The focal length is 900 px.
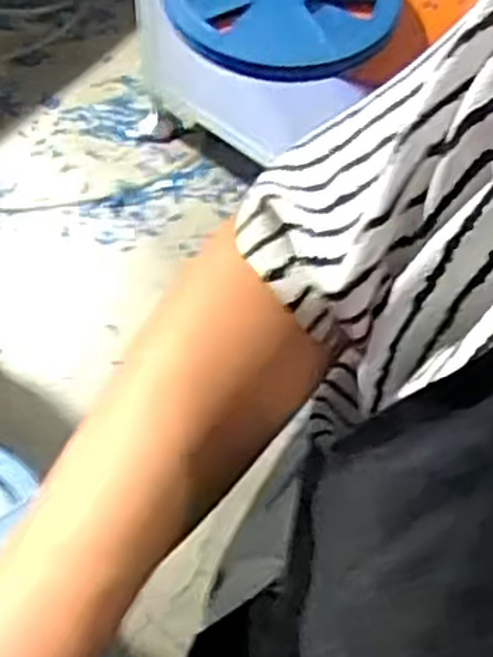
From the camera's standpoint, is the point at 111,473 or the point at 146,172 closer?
the point at 111,473

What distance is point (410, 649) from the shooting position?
28.3 centimetres

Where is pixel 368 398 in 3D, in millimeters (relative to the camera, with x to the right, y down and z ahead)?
(50, 28, 371)

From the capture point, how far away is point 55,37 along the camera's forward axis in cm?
169.2

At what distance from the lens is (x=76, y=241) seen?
151.9cm

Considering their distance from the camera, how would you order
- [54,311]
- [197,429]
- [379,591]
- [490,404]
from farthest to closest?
[54,311], [197,429], [379,591], [490,404]

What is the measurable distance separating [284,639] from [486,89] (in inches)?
11.34

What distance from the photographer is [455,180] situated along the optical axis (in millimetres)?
286

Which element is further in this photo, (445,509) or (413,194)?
(413,194)

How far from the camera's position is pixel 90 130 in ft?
5.284

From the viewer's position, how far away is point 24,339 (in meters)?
1.447

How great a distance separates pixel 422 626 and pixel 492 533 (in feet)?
0.132

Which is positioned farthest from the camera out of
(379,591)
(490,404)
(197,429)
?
(197,429)

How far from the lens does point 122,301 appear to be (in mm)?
1482

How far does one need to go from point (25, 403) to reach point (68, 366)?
0.085 metres

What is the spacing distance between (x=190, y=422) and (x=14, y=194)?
130.7 centimetres

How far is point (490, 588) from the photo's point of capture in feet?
0.862

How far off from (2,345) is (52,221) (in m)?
0.237

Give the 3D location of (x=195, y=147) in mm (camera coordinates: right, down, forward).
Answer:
(-88, -315, 1557)

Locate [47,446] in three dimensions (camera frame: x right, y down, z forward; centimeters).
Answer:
(-30.5, 17.9, 140.0)

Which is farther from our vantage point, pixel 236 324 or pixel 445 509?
pixel 236 324

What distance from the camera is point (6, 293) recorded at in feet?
4.859

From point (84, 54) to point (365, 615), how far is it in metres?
1.596
